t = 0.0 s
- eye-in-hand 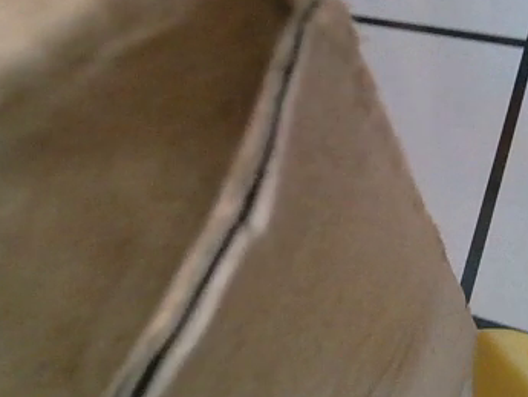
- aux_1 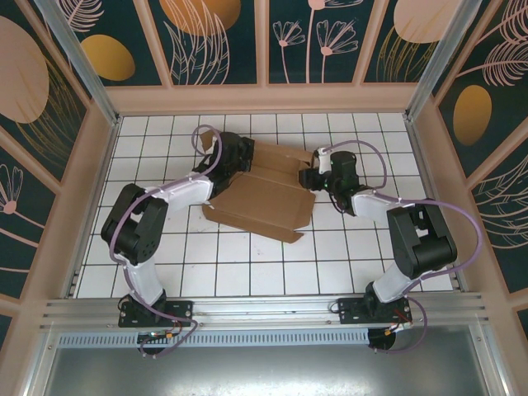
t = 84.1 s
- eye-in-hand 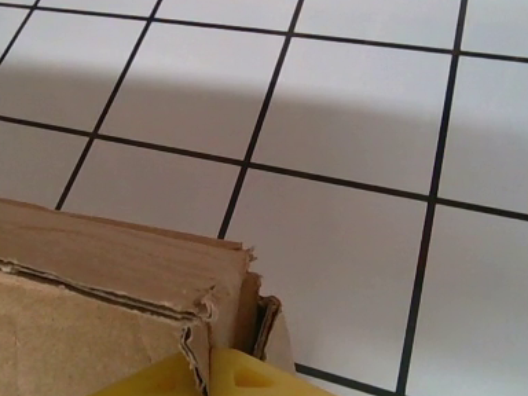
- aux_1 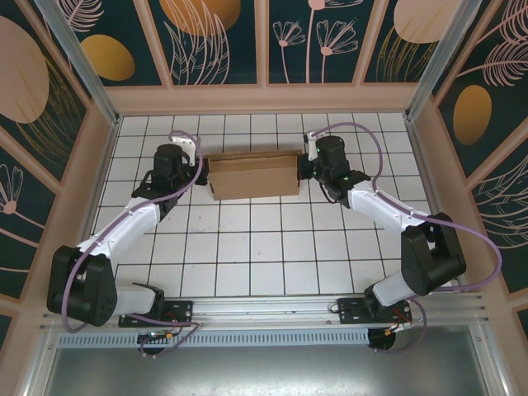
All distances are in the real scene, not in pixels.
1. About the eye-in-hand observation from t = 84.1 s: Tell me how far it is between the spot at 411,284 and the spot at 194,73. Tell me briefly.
Looks like 18.2 centimetres.
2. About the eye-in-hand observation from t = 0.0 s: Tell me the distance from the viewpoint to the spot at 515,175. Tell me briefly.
The spot at 515,175 sits about 18.9 centimetres away.
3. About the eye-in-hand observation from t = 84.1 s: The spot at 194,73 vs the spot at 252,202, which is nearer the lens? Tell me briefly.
The spot at 252,202 sits closer.
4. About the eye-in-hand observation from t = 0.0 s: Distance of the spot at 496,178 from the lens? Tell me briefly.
I'd say 19.0 centimetres.
